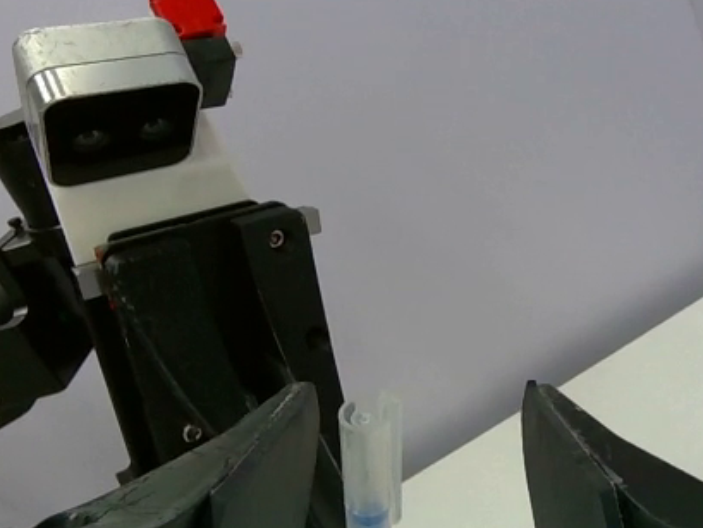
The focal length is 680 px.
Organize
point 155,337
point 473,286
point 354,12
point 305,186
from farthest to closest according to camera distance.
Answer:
1. point 473,286
2. point 305,186
3. point 354,12
4. point 155,337

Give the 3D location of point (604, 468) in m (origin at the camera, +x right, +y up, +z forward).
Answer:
(0.034, -0.028, 0.087)

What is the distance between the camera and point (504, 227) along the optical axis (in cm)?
72.6

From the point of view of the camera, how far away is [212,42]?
7.97 inches

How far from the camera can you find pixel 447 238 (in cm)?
71.8

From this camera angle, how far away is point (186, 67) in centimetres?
19.2

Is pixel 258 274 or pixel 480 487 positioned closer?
pixel 258 274

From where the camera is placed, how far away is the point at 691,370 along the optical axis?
68.5cm

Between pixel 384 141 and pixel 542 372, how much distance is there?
0.341 meters

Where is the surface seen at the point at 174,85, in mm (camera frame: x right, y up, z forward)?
(-47, 48, 188)

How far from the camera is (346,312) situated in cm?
72.7

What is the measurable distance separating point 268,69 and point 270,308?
1.530ft

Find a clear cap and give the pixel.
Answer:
[368,451]

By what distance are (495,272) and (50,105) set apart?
61.4 cm

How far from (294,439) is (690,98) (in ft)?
2.394

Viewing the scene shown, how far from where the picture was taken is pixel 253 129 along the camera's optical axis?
25.45 inches

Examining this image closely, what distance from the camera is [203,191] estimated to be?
0.715ft

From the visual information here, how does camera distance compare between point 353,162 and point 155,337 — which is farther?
point 353,162
